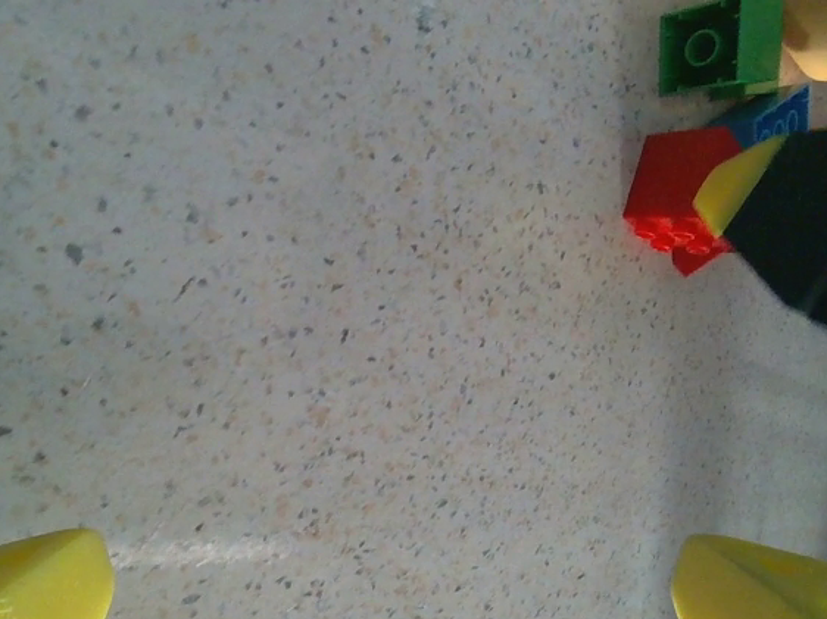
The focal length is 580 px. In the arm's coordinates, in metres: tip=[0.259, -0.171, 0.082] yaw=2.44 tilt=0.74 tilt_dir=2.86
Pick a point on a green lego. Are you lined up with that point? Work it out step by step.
Green lego: pixel (714, 47)
Spot straight below the gripper: (214, 444)
Offset right in the picture ≈ 0.200 m
Offset up in the picture ≈ 0.126 m
Picture right, in the arm's axes = (cos(yaw), sin(yaw)) = (cos(2.44), sin(2.44)) = (-0.764, 0.645)
Picture up, in the arm's axes = (-sin(yaw), cos(yaw)) = (-0.645, -0.764)
Move = offset right * picture right + offset up * picture up = 0.200 * (-0.764, 0.645) + 0.126 * (-0.645, -0.764) = (-0.234, 0.033) m
New position = tip + move = (0.259, -0.171) + (-0.234, 0.033) = (0.025, -0.138) m
Distance to move = sqrt((-0.234)^2 + 0.033^2) = 0.236 m
Lined up (within 0.02 m)? 0.236 >= 0.02, so no
